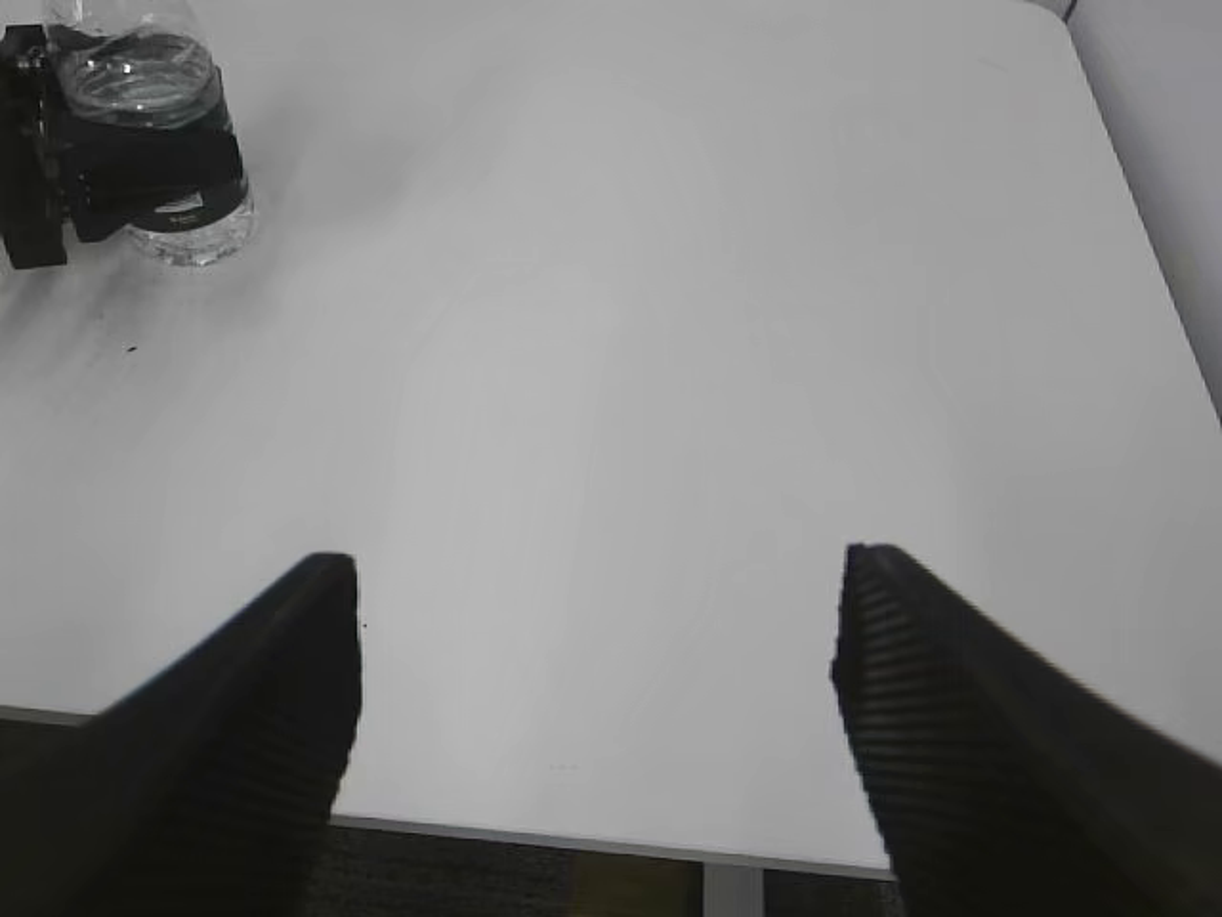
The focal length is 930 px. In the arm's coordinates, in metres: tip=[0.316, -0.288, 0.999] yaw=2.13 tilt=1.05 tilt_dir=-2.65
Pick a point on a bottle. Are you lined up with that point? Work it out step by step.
Bottle: pixel (134, 62)
Going straight down, the gripper lands at: (518, 912)
Gap right in the picture: about -0.169 m
Gap up in the picture: about 0.288 m
Picture right, in the arm's axes = (cos(yaw), sin(yaw)) = (cos(2.13), sin(2.13)) = (-0.531, 0.848)
Picture up, in the arm's axes = (-sin(yaw), cos(yaw)) = (-0.848, -0.531)
Move = gap right * picture right + gap up * picture up = -0.169 * (-0.531, 0.848) + 0.288 * (-0.848, -0.531) = (-0.154, -0.296) m
Goal = tip + move = (0.316, -0.288) + (-0.154, -0.296) = (0.162, -0.584) m
Length of the move = sqrt((-0.154)^2 + (-0.296)^2) = 0.334 m
Lined up (within 0.02 m)? 0.334 >= 0.02, so no
